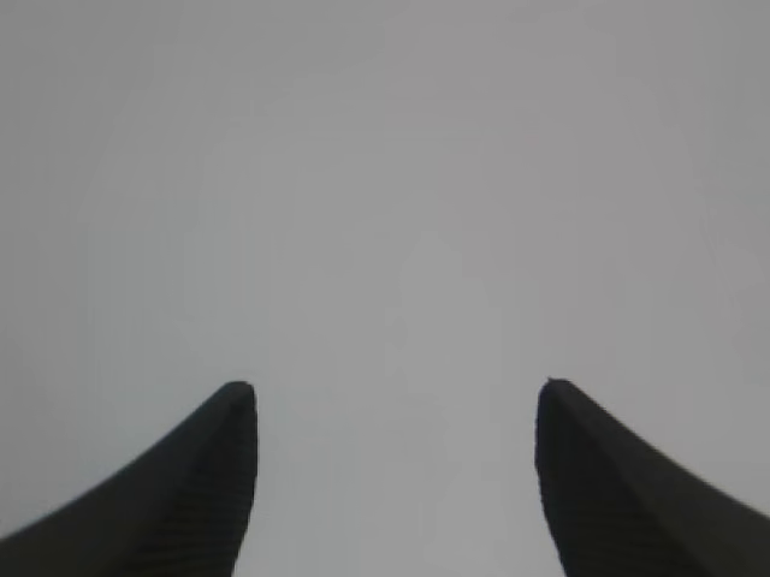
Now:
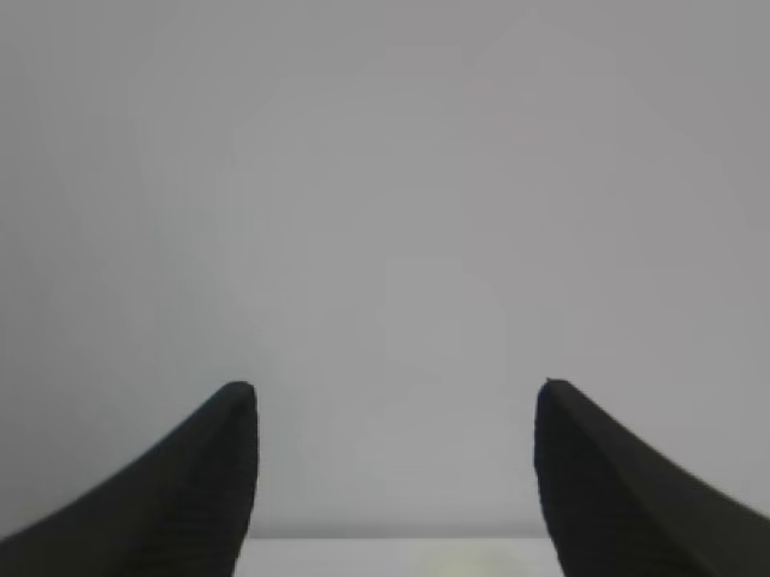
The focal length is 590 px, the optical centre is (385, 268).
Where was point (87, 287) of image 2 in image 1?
out of view
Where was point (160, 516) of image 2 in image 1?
on the gripper
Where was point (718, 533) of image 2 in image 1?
on the gripper
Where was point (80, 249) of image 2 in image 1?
out of view
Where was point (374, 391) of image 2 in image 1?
hidden
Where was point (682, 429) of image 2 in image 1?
hidden
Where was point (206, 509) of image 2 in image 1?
on the gripper
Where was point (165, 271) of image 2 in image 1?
out of view
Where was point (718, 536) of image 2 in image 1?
on the gripper
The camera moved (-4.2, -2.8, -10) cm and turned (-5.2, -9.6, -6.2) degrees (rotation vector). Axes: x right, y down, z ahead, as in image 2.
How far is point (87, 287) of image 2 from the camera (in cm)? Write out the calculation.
In image 1: out of view, so can't triangulate
Depth by eye ≈ 60.4 cm
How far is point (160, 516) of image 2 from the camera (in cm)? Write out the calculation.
In image 1: it moves with the camera, so can't triangulate
Depth by eye ≈ 7.4 cm
